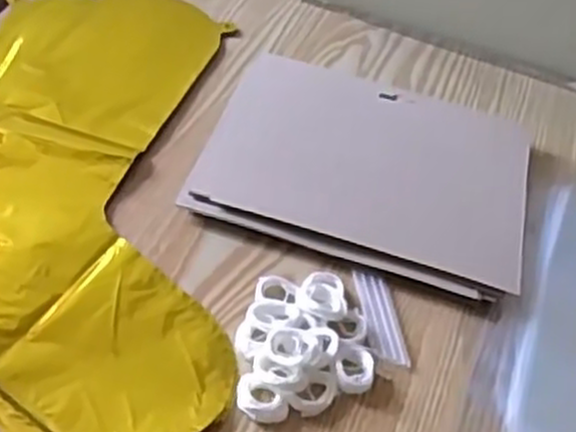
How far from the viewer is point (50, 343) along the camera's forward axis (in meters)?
0.44

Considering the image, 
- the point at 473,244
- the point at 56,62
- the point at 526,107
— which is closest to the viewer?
the point at 473,244

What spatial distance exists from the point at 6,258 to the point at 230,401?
0.16 metres

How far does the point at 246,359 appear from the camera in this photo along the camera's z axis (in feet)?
1.47

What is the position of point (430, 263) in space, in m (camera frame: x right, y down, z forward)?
(0.087, 0.029, 0.515)

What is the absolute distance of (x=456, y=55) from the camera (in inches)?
27.72

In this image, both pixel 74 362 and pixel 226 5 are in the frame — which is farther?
pixel 226 5

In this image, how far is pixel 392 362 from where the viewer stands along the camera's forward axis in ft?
1.54

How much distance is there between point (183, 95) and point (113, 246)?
0.16 metres

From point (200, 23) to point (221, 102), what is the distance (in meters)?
0.10

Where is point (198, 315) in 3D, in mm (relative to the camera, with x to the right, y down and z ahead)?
(-53, 58, 468)

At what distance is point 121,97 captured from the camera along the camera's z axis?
589 mm

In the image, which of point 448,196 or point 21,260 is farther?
point 448,196

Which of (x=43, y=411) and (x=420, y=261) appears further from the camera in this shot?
(x=420, y=261)

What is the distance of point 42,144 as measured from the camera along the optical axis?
53.9cm

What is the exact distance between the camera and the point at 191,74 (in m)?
0.62

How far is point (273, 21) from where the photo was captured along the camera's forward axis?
27.40 inches

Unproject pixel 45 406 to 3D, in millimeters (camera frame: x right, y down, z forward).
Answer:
(-126, 100, 410)

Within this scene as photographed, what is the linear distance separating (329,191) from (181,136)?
11.7cm

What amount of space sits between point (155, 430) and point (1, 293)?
124 millimetres

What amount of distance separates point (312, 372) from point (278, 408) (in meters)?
0.03

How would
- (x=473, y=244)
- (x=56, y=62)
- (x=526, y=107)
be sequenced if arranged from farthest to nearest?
(x=526, y=107)
(x=56, y=62)
(x=473, y=244)

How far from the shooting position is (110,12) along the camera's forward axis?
667mm
